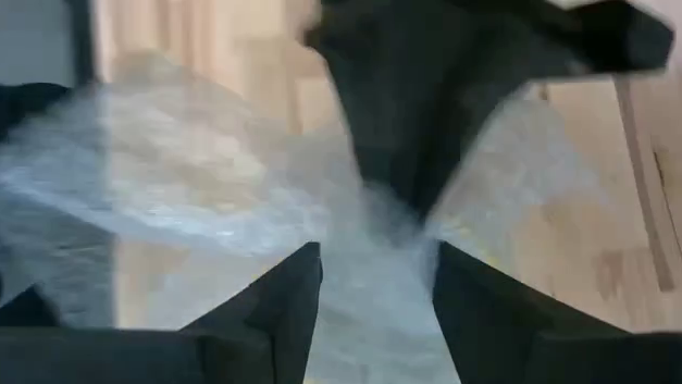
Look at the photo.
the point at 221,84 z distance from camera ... 25.8 cm
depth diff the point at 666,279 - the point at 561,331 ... 18.7 cm
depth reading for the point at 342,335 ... 22.6 cm
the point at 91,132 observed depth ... 23.6 cm
